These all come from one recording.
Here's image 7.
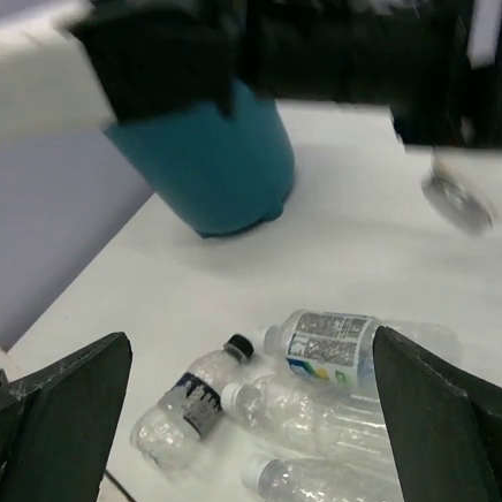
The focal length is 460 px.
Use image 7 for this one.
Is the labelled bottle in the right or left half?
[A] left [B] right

A

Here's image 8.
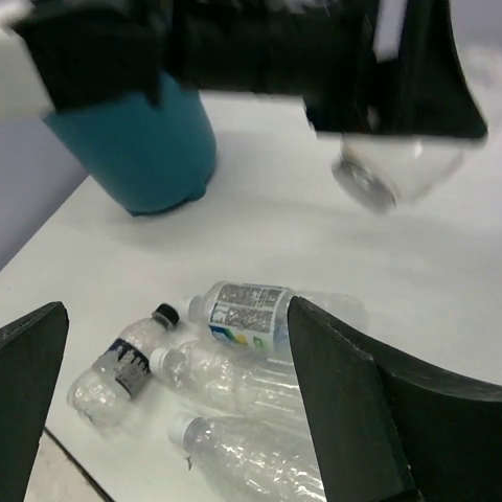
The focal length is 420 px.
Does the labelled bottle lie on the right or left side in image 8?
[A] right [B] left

B

